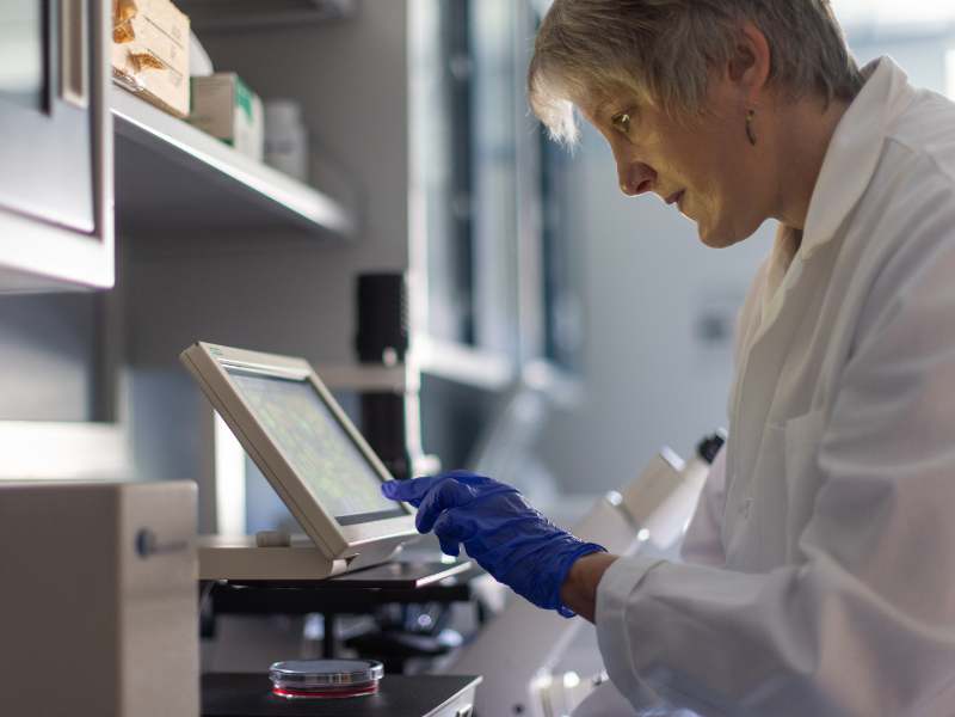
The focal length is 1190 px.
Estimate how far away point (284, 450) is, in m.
1.247
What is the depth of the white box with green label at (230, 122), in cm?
157.9
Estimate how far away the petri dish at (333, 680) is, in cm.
116.9
